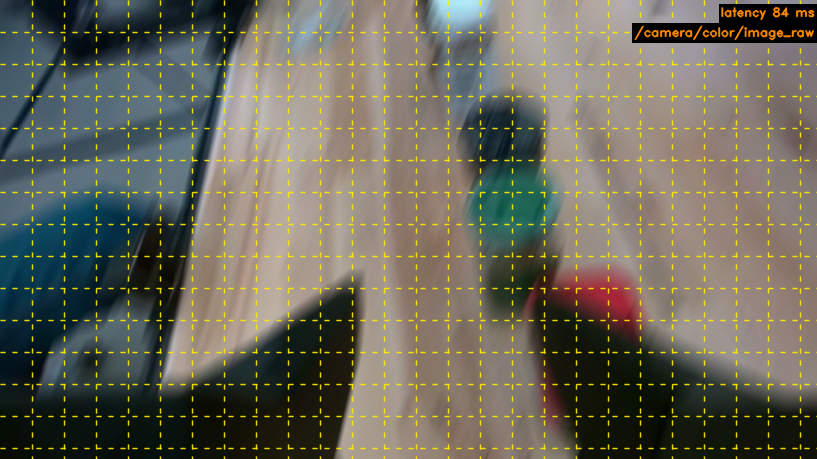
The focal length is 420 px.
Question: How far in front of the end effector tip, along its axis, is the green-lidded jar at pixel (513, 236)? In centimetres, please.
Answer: Roughly 8.3 centimetres.

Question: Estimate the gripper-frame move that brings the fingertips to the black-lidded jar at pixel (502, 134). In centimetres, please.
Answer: Move the gripper 3.8 centimetres right, 2.8 centimetres up and 12.7 centimetres forward.

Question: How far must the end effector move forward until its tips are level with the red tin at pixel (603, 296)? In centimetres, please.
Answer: About 7.4 centimetres along the axis.

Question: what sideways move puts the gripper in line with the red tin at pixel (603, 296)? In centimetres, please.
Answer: Roughly 7.9 centimetres right for the red tin at pixel (603, 296).

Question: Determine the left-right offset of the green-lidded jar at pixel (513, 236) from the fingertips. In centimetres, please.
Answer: Looks like 3.7 centimetres right.

